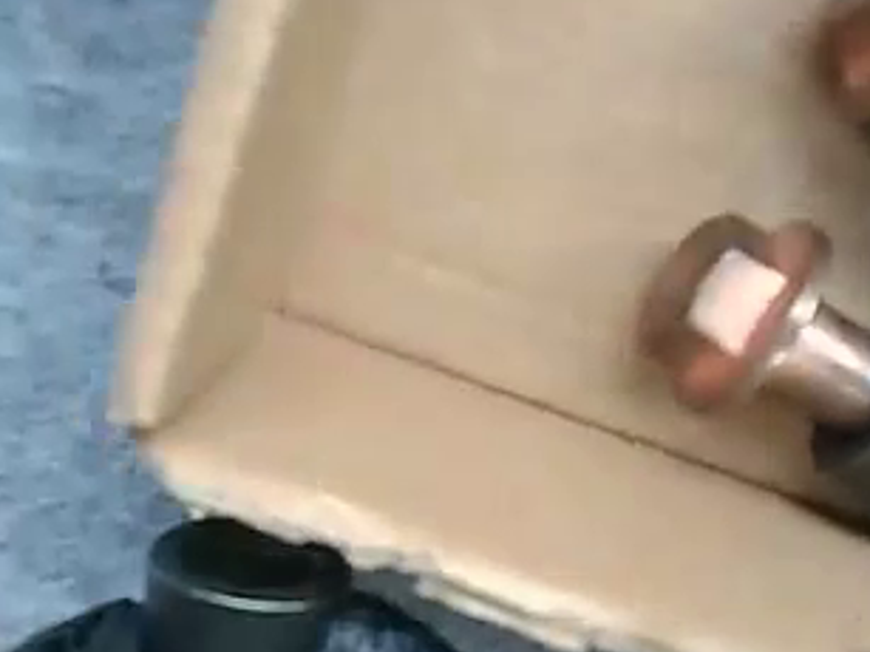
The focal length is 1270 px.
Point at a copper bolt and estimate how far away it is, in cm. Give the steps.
Pixel: (735, 321)
Edges: (645, 303), (867, 329)
Span in the image = √((867 − 645)² + (329 − 303)²) = 224 px
Physical span ≈ 2.0 cm
Distance from the camera = focal length × physical span / span in the image = 1270 × 2.0 / 224 = 11.3 cm
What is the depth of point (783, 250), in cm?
11.7
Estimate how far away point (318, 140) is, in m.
0.128
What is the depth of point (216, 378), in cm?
11.2
